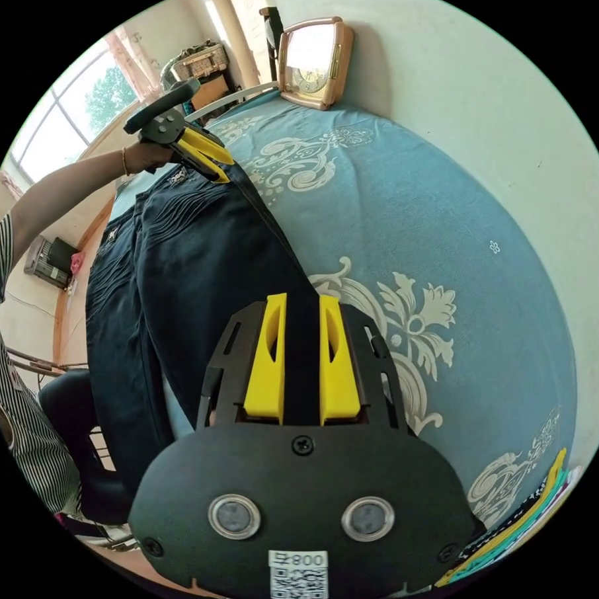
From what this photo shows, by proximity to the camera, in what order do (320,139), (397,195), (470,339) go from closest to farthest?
(470,339)
(397,195)
(320,139)

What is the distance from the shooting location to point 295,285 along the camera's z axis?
0.309 m

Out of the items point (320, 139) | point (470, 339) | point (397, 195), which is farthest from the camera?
point (320, 139)

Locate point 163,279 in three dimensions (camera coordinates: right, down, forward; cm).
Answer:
(-30.6, -4.7, 35.5)

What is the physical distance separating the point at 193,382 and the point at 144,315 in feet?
0.665

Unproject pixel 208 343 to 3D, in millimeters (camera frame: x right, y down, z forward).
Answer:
(-164, 77, 306)

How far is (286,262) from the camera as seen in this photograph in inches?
12.89

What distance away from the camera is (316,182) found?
15.57 inches

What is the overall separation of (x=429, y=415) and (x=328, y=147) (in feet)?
2.216

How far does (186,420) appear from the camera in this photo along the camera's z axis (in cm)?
27.7

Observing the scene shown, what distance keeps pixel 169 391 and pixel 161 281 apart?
0.237 m

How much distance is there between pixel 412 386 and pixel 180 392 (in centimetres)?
40.5

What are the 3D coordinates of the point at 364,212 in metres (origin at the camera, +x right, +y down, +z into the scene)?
(0.130, -0.176, 0.339)

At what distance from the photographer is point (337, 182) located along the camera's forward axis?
381mm

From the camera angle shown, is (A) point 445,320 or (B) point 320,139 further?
(B) point 320,139

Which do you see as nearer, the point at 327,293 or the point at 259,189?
the point at 327,293

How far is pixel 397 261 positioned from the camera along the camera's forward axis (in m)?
0.295

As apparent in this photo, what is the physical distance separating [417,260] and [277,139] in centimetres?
61.0

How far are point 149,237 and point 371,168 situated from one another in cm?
61.2

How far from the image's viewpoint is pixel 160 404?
0.935ft

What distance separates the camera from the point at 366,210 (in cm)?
34.0

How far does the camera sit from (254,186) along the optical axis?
43.0 cm

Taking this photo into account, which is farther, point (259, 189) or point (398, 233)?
point (259, 189)
